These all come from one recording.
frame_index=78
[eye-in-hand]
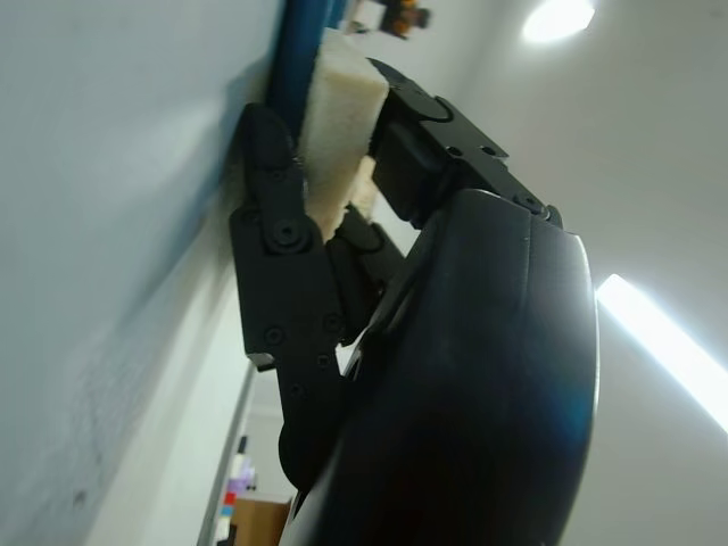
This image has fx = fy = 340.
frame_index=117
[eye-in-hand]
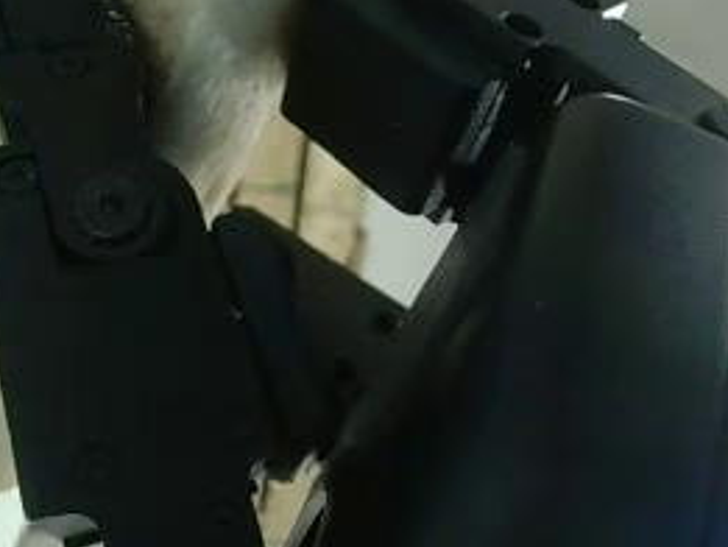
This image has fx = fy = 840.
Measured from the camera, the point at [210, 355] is 0.08 meters away.
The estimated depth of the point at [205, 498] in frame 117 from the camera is 0.07 meters.
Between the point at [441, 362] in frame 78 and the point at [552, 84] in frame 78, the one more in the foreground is the point at [441, 362] in frame 78.
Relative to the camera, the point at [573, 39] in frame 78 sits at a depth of 3.41 meters.
